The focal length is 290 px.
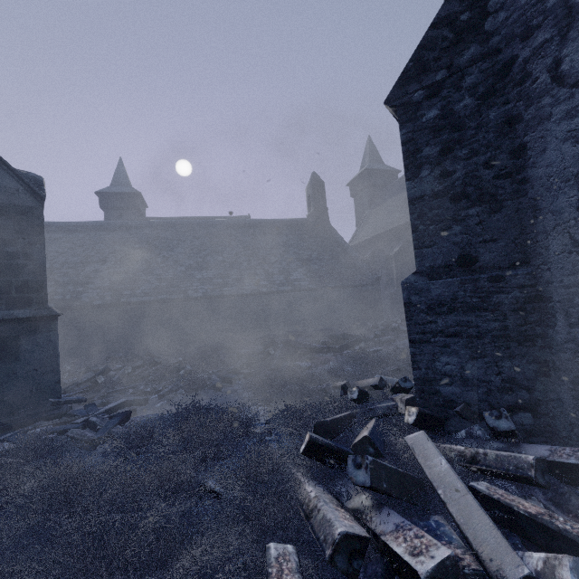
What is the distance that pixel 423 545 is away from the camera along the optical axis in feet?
5.65

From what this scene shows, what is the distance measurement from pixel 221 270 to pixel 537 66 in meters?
16.4

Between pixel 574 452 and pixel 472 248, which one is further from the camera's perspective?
pixel 472 248

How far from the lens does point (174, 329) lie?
51.0 ft

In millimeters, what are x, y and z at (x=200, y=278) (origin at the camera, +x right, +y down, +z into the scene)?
(-5247, -666, 17047)

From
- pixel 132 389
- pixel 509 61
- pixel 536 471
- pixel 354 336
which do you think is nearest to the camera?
pixel 536 471

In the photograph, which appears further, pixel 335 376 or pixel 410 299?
pixel 335 376

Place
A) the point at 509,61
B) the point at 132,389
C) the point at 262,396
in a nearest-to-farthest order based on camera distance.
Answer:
the point at 509,61 → the point at 262,396 → the point at 132,389

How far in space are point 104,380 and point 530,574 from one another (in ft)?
29.4

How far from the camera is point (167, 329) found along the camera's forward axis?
50.7 feet

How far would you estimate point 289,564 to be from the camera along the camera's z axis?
6.24 feet

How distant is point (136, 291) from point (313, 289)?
32.5ft

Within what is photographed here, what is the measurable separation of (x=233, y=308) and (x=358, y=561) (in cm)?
1507

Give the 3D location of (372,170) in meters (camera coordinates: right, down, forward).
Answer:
(8.86, -12.73, 30.97)

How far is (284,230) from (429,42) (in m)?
19.3

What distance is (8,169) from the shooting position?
19.4 ft

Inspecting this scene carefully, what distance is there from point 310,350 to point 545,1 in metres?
9.24

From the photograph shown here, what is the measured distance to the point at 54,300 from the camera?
14383mm

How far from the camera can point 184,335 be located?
15656 millimetres

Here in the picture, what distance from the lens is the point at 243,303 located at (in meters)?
16.6

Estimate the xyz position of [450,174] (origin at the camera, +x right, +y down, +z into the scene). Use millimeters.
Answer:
(1987, -1427, 3582)

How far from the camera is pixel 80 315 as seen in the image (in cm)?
1445

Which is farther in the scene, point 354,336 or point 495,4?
point 354,336
